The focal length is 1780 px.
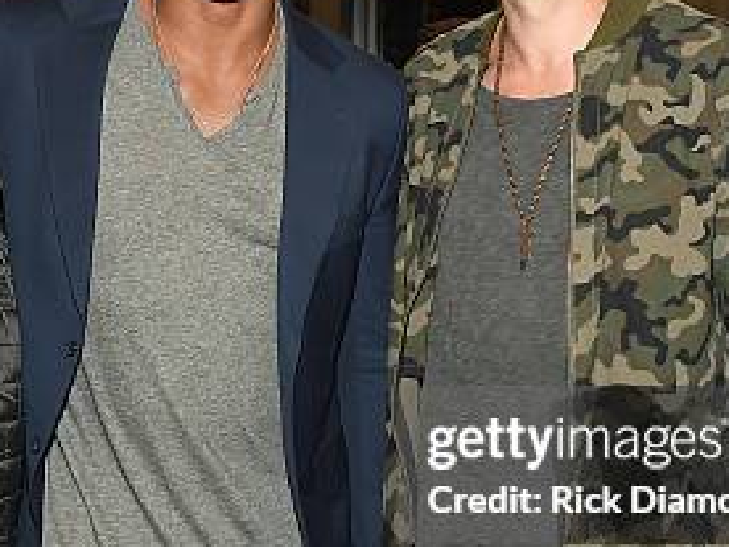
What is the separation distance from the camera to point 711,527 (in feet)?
7.09

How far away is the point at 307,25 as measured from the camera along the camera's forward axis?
2.44 m

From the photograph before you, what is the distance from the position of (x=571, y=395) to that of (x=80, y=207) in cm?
65

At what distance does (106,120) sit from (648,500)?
0.82 m

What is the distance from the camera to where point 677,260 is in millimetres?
2082

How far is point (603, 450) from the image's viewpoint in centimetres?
216

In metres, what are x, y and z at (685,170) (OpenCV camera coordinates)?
(0.37, -0.12, 2.08)

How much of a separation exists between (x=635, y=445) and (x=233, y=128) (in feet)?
2.10

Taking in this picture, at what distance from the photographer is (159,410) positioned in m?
2.23

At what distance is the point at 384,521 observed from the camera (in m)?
2.35

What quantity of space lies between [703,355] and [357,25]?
7653 mm

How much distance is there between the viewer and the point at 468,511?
222 cm

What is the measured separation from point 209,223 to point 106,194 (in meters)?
0.13

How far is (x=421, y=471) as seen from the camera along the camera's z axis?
2.27 m

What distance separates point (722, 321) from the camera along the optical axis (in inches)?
83.0

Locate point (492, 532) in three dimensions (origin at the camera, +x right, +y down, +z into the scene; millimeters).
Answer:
(157, 318, 2201)

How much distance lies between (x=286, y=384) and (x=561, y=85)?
506mm

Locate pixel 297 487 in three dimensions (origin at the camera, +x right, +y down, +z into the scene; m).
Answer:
(-0.09, 0.27, 2.27)
